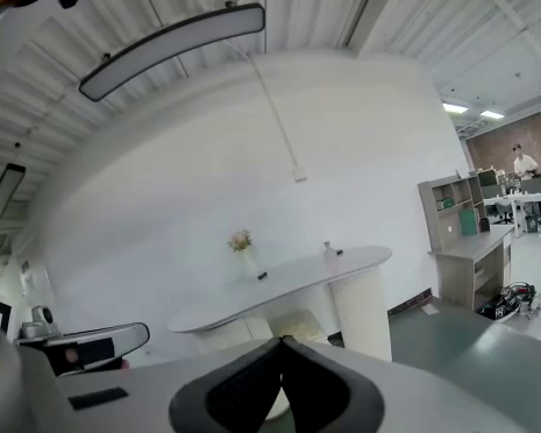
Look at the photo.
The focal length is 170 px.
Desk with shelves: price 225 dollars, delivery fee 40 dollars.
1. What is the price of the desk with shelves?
The desk with shelves costs 225 dollars.
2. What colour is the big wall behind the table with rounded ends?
The wall is white.
3. Work out how far the spot at pixel x=436, y=288 is from the camera's viewpoint. Reply in plain English.
Approximately 1.093 m.
4. what depth is the spot at pixel x=308, y=96 at
Reply in plain English.
Roughly 1.276 m.
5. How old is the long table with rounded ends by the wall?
Can't tell from the photo.
6. how far away is the small container located at x=326, y=250 from the spot at pixel x=334, y=222
Reply in plain English.
That's roughly 0.347 m.
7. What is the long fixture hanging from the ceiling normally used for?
Lighting the room.
8. Which is the closer of the two, the spot at pixel x=426, y=206 or the small container located at x=326, y=250? Reply in plain English.
It looks like the small container located at x=326, y=250 is nearer.
